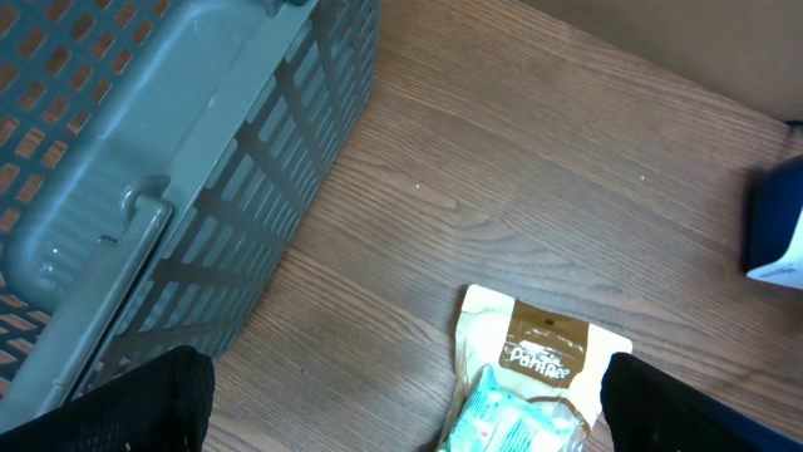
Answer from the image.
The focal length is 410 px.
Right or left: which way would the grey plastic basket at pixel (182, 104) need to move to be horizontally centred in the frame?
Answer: right
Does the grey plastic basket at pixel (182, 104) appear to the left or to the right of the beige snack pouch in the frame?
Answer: left
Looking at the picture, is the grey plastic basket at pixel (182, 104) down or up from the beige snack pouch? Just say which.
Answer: up
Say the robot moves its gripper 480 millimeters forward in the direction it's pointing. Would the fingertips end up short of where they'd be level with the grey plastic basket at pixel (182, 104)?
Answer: no
